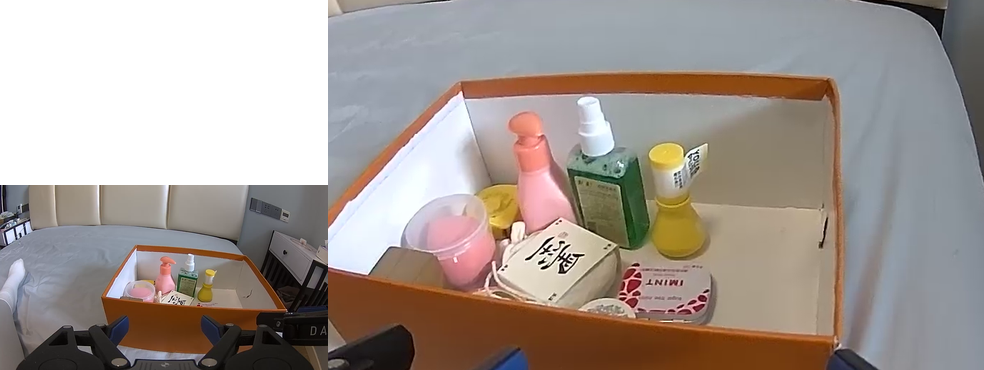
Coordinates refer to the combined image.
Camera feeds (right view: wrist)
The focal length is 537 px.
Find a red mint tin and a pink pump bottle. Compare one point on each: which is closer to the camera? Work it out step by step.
Red mint tin: at (667, 293), depth ≈ 35.0 cm
Pink pump bottle: at (539, 182), depth ≈ 39.3 cm
Comparison: 35.0 < 39.3
Closer: red mint tin
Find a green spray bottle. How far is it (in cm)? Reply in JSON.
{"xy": [610, 189], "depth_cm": 37.4}
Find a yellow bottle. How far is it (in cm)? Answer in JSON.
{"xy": [678, 210], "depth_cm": 37.3}
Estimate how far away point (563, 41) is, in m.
0.74
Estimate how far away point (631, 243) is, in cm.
40.3
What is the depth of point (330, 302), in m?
0.27
